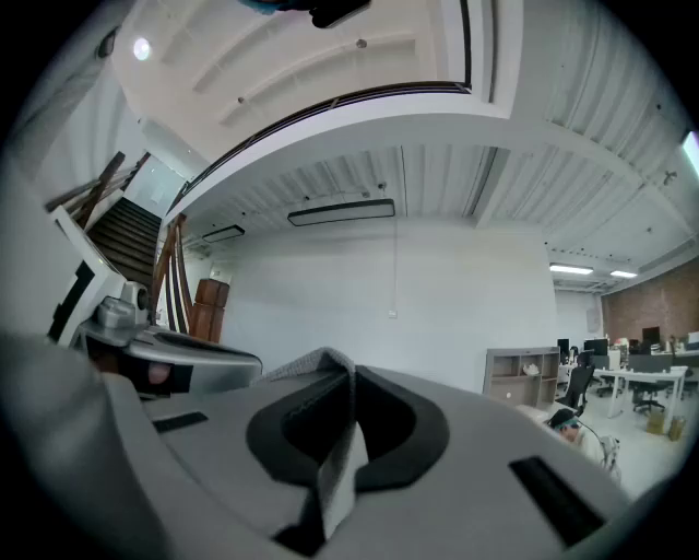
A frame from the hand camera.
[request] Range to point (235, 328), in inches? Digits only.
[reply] 94.3
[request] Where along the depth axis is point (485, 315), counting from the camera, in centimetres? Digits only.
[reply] 141.1
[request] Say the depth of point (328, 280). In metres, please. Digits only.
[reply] 2.075
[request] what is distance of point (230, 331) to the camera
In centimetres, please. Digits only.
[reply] 241.3
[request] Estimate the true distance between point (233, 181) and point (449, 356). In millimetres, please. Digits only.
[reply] 2800
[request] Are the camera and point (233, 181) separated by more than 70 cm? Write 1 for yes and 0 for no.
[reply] 1
